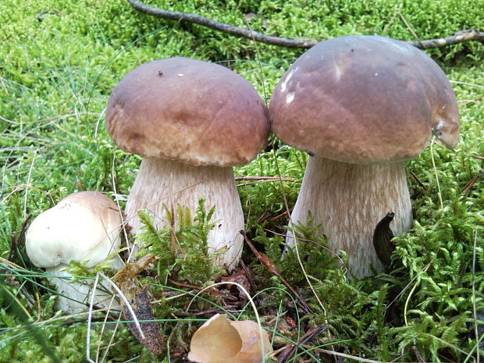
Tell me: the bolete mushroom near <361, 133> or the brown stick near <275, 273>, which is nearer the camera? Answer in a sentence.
Between the bolete mushroom near <361, 133> and the brown stick near <275, 273>, the one more in the foreground is the bolete mushroom.
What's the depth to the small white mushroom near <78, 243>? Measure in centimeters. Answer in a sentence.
Looking through the camera, the small white mushroom near <78, 243> is about 33.1 cm away.
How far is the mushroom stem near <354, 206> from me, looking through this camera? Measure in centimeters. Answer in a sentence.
Looking through the camera, the mushroom stem near <354, 206> is about 35.4 cm away.
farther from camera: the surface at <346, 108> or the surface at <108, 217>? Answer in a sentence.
Between the surface at <346, 108> and the surface at <108, 217>, the greater distance from the camera belongs to the surface at <108, 217>.
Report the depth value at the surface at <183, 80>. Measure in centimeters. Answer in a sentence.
The photo places the surface at <183, 80> at a depth of 32.1 cm.
